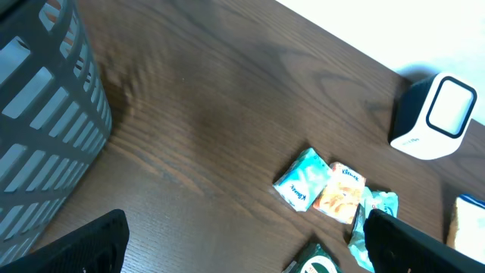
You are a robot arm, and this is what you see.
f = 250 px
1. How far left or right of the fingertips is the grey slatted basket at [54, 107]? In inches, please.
4.7 inches left
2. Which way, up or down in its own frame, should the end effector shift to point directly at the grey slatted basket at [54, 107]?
up
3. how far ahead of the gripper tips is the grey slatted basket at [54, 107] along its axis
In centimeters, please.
approximately 7.7 centimeters
